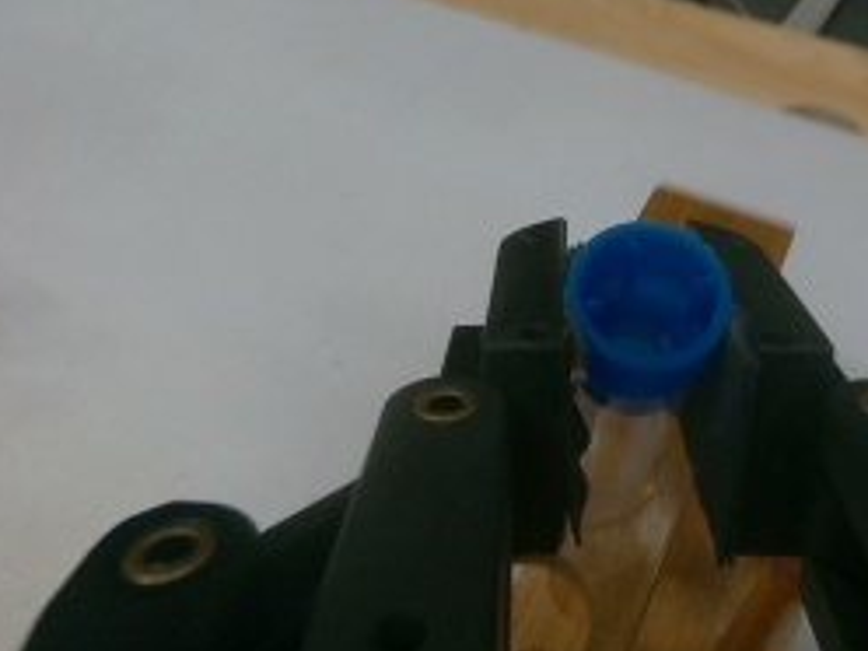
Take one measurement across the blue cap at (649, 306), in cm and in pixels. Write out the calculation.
Actual span ≈ 2.0 cm
Opposite edges: (649, 225), (649, 404)
Span in the image = 404 − 225 = 179 px
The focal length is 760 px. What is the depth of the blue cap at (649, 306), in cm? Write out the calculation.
Distance from the camera = focal length × actual span ÷ span in the image = 760 × 2.0 ÷ 179 = 8.5 cm
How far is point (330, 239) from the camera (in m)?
0.294
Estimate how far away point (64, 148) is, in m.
0.333
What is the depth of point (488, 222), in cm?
30.0
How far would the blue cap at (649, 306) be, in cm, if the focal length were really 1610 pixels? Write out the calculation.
Distance from the camera = focal length × actual span ÷ span in the image = 1610 × 2.0 ÷ 179 = 18.0 cm
